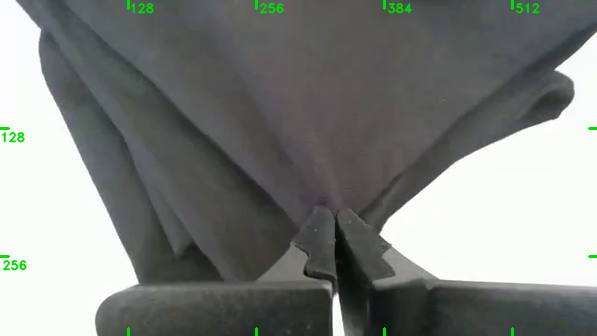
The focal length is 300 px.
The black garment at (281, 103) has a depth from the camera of 15.5 centimetres.
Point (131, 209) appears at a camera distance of 15.8 centimetres.
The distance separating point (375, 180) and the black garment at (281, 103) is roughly 6.2 centimetres.
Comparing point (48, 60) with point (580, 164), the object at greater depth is point (580, 164).
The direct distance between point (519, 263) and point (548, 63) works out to 11.7 centimetres.
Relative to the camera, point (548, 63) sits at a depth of 17.3 centimetres.
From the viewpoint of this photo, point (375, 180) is 15.4 centimetres away.
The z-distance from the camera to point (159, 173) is 15.1 centimetres.
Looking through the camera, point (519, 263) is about 17.2 centimetres away.
